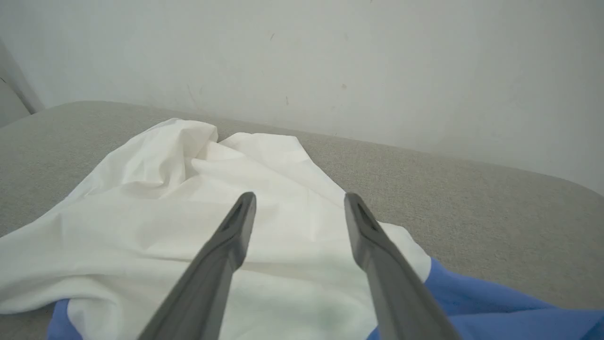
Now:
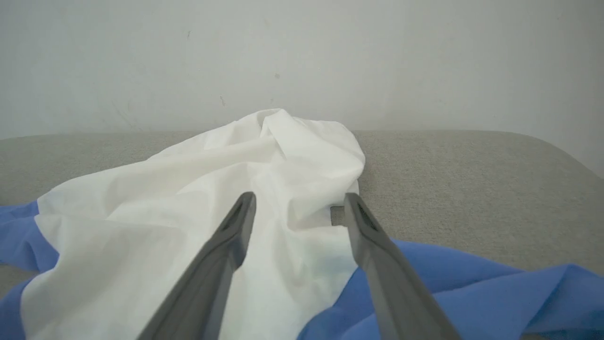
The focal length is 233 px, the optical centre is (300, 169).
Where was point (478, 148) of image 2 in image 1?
[535, 190]
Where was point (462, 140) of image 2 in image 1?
[519, 179]
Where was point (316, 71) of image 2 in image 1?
[382, 88]
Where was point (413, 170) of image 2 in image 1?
[471, 199]
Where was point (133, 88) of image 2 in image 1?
[210, 76]
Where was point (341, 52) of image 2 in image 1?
[411, 74]
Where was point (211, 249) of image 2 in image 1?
on the gripper
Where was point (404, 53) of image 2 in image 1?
[473, 85]
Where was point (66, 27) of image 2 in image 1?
[164, 13]
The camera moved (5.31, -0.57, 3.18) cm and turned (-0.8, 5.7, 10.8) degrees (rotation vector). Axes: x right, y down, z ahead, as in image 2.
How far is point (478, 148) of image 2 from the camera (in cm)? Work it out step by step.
Match in image 1: (535, 190)
Lens distortion: too large to triangulate
Estimated depth: about 30.3 cm
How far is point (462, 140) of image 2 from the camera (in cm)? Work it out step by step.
Match in image 1: (519, 179)
Lens distortion: too large to triangulate
Estimated depth: about 32.7 cm
